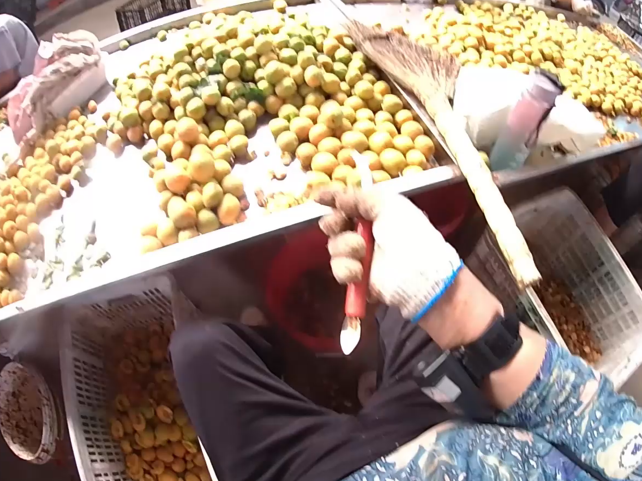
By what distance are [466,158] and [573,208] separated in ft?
1.60

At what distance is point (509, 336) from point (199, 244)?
1.495 ft

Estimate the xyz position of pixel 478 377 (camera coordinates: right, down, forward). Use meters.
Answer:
(0.125, 0.116, 0.239)

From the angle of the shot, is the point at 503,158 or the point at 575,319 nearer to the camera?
the point at 503,158

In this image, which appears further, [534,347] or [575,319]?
[575,319]

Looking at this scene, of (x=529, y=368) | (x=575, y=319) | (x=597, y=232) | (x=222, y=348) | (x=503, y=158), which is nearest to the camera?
(x=529, y=368)

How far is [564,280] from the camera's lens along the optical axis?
0.86m

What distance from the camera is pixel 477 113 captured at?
2.029 ft

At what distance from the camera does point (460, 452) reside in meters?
0.21

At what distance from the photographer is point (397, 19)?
0.97 metres

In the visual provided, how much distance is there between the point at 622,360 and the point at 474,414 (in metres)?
0.73

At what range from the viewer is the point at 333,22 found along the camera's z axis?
854mm

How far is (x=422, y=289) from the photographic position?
0.25m

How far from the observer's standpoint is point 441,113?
1.977 feet

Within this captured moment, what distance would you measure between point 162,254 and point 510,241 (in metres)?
0.56

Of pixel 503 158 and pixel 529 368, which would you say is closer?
pixel 529 368

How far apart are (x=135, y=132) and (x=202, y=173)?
11.31 inches

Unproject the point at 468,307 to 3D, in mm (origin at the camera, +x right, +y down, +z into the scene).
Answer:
(116, 55, 247)

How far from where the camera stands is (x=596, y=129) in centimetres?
49.1

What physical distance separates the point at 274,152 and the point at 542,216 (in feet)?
2.44

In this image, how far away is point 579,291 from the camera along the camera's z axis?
0.80 m

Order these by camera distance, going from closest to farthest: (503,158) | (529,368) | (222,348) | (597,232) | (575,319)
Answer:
(529,368), (222,348), (503,158), (597,232), (575,319)

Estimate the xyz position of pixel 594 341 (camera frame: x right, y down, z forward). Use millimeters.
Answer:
(829, 335, 764)
